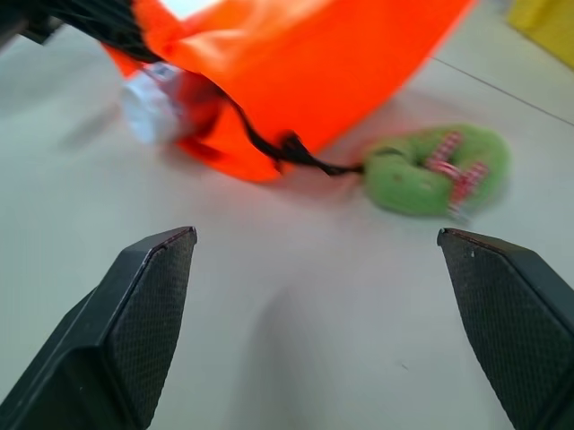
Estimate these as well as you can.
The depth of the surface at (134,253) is 73 mm.
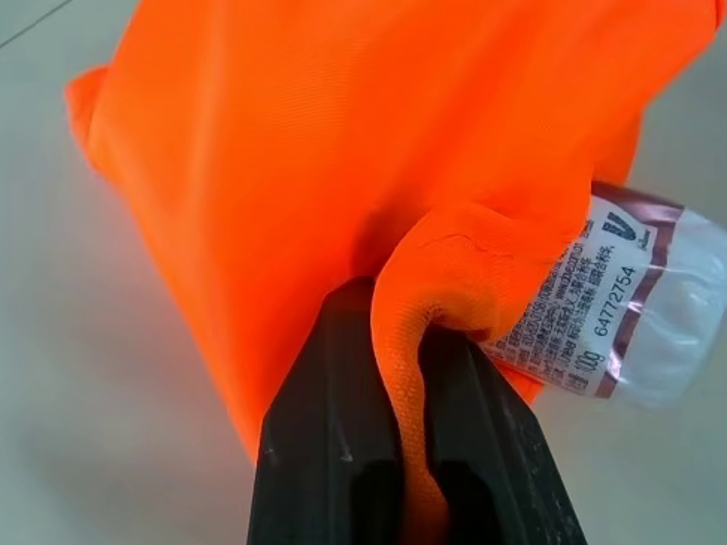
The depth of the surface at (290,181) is 90 mm.
